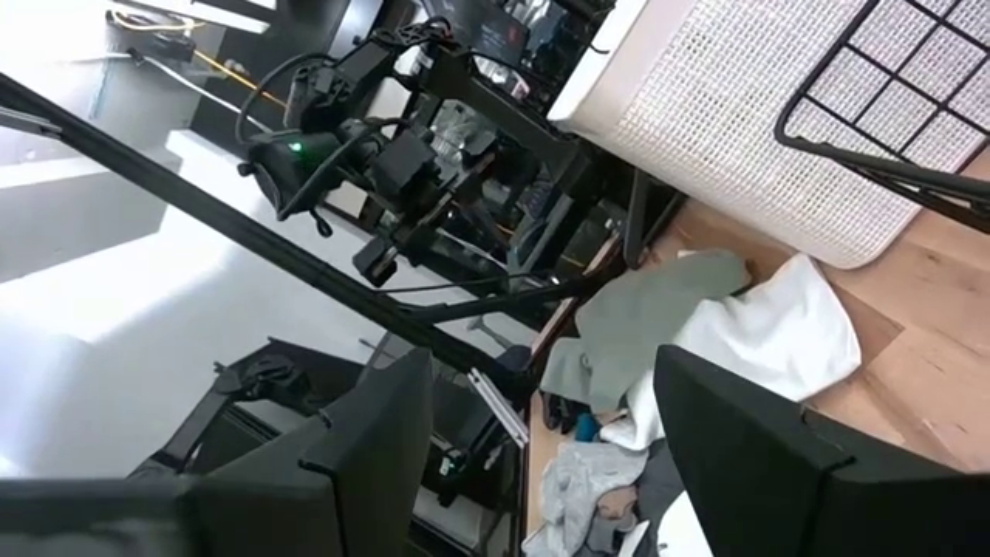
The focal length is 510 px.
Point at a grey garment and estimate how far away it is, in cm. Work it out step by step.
Position in the image: (630, 319)
Edges: (589, 366), (712, 251)
Apparent size = √((712 − 589)² + (366 − 251)²) = 168 px
True size ≈ 17.3 cm
Distance from the camera = focal length × true size ÷ apparent size = 510 × 17.3 ÷ 168 = 52.5 cm
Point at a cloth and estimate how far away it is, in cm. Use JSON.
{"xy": [775, 333], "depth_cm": 35.9}
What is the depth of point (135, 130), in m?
3.348
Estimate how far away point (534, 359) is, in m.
0.874
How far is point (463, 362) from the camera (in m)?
0.825
